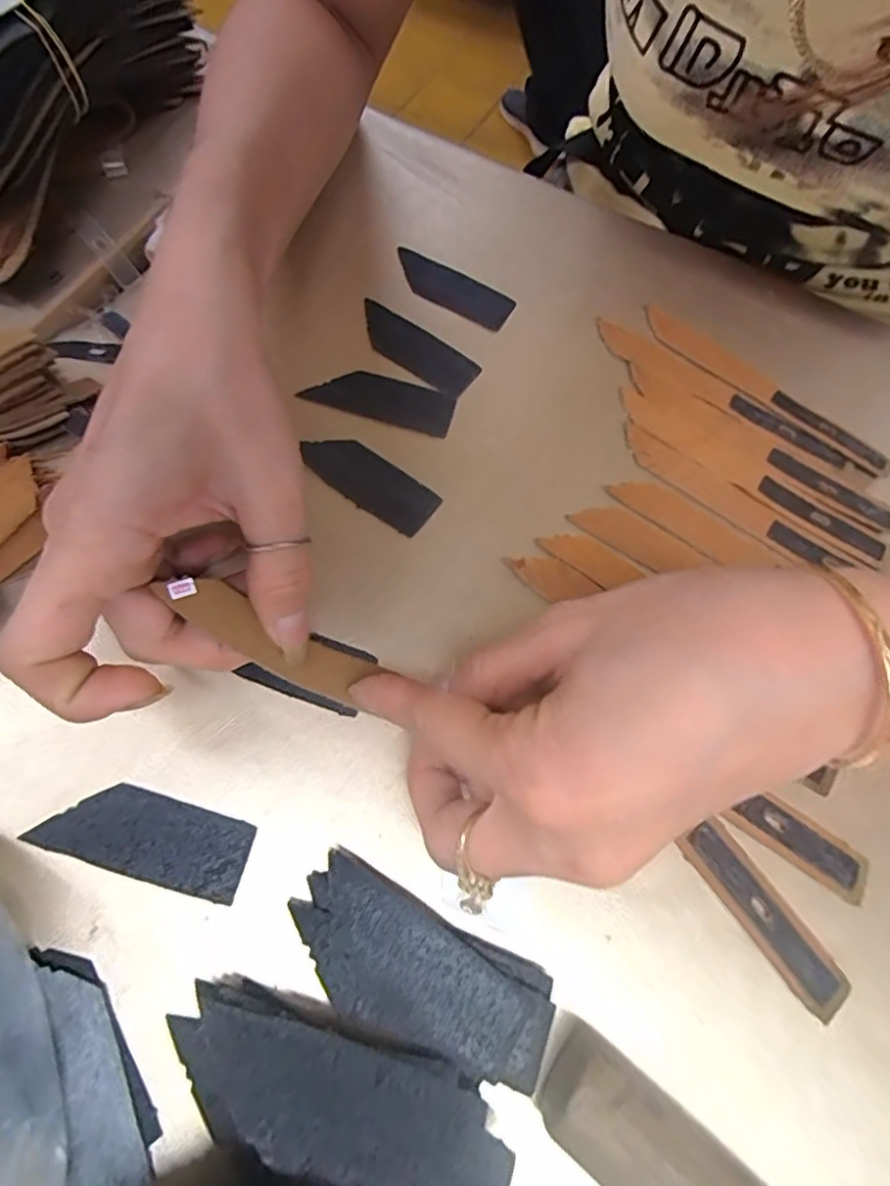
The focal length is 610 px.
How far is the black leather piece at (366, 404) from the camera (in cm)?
26.7
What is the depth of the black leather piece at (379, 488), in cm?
25.0
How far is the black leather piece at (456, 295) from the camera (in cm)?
30.1
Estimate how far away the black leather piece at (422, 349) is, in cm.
28.1
